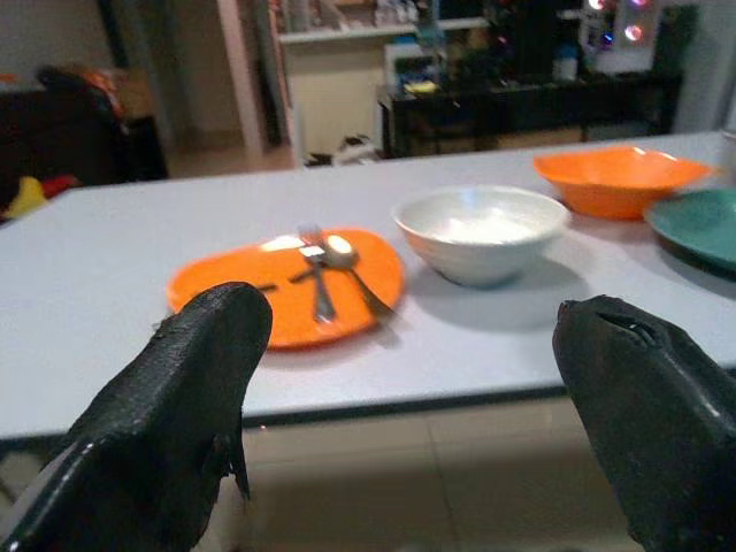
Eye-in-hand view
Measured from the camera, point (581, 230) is 0.529 m away.
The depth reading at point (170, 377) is 0.064 m.
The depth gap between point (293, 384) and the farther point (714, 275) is 0.096 m.
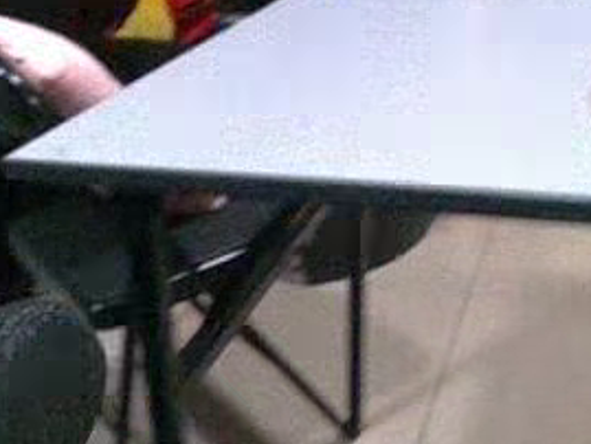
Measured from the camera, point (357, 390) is 1.303 m away.
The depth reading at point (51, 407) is 0.086 m.
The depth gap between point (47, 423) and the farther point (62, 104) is 0.931 m.
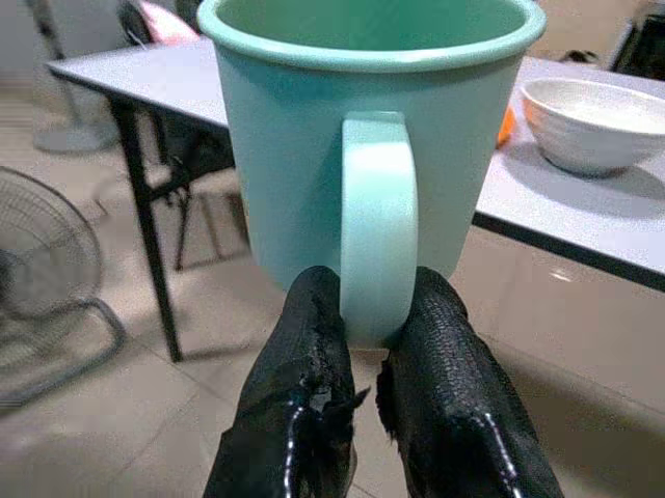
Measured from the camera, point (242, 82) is 0.090 m away.
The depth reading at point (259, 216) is 0.117 m.
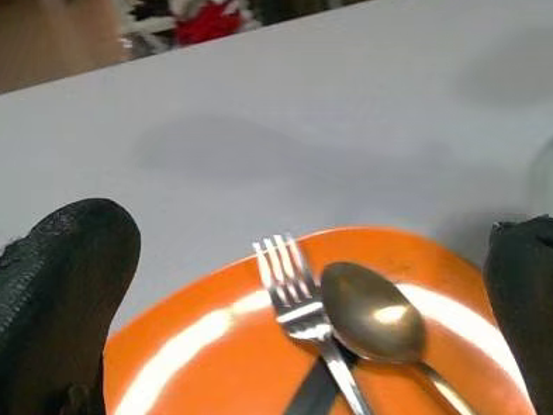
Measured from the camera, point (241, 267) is 0.296 m away.
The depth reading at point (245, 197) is 0.375 m.
